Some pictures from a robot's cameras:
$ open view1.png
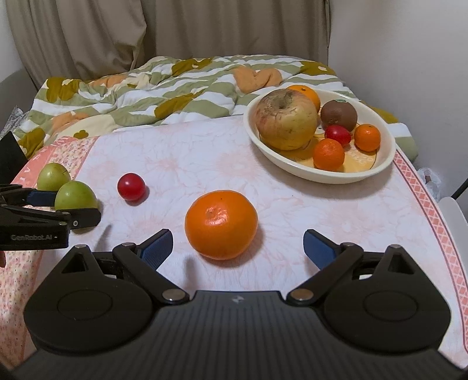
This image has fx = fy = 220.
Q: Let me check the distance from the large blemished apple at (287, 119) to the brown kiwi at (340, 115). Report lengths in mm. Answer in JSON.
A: {"result_mm": 94}
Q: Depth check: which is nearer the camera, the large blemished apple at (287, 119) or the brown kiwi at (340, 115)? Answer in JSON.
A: {"result": "large blemished apple"}
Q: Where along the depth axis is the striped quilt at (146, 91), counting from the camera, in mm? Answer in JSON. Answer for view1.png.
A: {"result_mm": 846}
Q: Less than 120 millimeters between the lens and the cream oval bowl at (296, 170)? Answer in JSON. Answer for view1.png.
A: {"result": false}
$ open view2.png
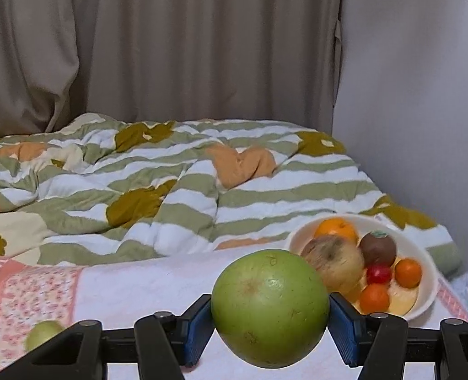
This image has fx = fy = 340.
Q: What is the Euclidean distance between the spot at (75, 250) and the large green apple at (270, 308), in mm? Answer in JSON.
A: {"result_mm": 679}
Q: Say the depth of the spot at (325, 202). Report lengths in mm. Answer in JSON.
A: {"result_mm": 883}
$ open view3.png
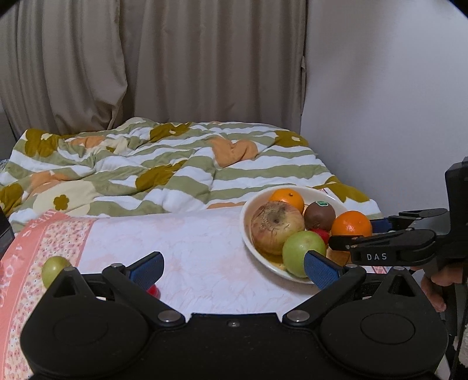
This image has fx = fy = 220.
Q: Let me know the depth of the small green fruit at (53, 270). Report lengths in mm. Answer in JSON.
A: {"result_mm": 200}
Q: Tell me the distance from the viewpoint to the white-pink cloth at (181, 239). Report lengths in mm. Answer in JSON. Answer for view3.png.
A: {"result_mm": 318}
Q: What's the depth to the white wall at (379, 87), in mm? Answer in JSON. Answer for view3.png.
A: {"result_mm": 627}
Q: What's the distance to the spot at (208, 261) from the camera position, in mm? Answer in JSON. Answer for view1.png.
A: {"result_mm": 175}
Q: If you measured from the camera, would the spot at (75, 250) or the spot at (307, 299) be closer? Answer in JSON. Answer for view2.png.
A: {"result": "spot at (307, 299)"}
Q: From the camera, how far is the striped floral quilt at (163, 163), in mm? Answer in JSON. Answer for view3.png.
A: {"result_mm": 843}
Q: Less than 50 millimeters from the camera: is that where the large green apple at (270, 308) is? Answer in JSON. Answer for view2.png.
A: {"result": false}
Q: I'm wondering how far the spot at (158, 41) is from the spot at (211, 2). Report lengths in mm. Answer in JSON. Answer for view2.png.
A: {"result_mm": 265}
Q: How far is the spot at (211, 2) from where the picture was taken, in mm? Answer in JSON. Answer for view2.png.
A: {"result_mm": 1231}
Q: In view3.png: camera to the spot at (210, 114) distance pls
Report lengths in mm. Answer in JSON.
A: {"result_mm": 1338}
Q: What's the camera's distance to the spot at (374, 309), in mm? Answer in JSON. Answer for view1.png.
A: {"result_mm": 43}
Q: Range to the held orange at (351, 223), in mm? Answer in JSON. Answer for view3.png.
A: {"result_mm": 238}
